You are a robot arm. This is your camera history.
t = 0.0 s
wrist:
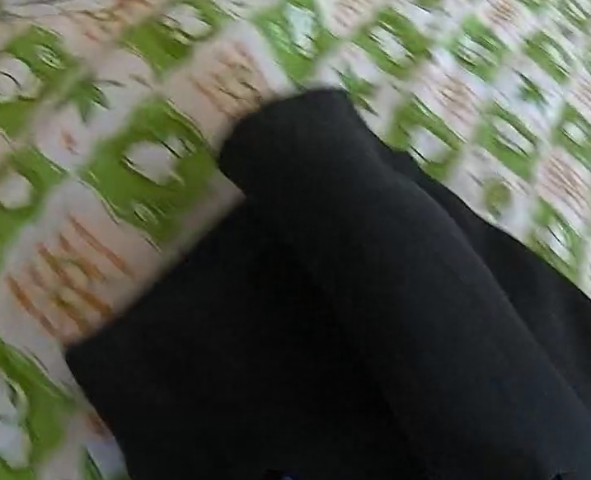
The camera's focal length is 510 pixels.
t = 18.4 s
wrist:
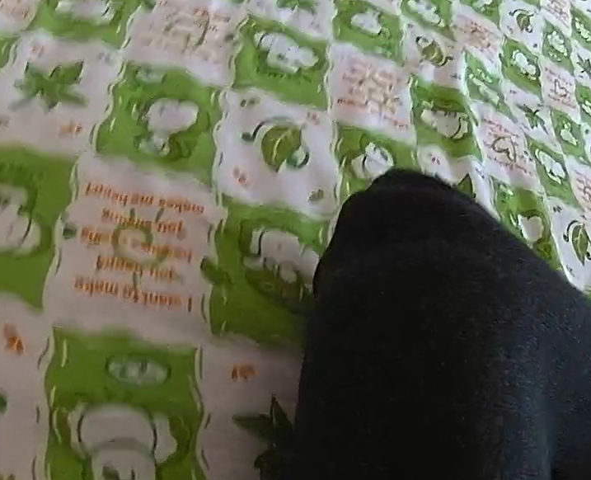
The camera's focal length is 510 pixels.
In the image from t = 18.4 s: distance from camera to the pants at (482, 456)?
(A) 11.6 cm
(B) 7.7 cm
B
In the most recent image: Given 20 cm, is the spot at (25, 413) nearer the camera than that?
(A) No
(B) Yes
B
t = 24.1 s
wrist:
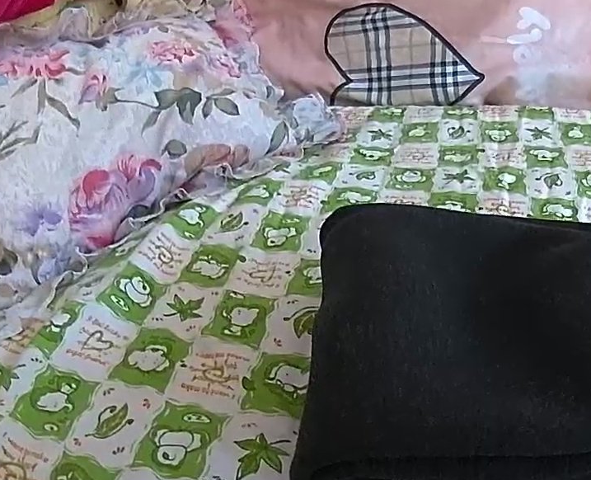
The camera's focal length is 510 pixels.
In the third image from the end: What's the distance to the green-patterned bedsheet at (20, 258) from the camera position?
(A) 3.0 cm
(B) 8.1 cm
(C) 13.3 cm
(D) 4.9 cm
C
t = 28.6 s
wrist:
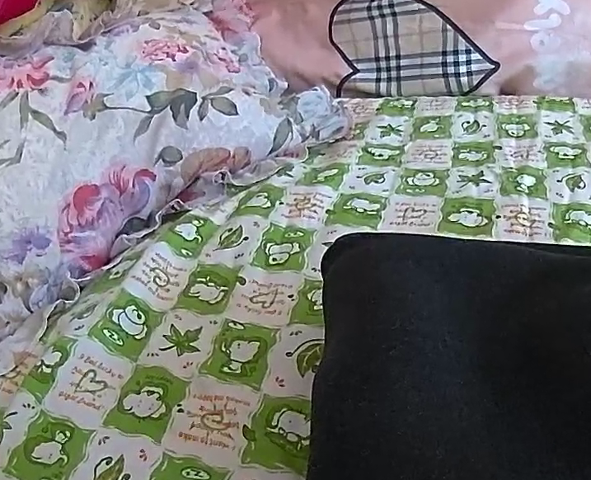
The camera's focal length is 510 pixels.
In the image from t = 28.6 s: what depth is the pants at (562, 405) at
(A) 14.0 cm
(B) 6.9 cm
A
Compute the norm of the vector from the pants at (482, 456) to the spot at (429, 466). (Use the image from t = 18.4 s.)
1.0 cm
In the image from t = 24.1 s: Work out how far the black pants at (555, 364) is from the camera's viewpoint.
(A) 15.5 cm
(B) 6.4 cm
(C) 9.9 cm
A
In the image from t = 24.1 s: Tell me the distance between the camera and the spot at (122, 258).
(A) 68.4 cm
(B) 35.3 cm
B
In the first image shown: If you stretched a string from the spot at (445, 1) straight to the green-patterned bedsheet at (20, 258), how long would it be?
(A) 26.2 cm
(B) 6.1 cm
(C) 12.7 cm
A
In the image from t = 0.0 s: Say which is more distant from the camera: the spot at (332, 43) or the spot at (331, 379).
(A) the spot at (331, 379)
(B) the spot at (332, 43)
B
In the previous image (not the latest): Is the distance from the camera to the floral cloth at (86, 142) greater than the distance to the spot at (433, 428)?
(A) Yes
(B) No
A
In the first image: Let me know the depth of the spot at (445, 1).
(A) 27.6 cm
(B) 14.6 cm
A
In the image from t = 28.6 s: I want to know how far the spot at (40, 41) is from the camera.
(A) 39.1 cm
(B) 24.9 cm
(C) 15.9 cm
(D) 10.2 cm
A
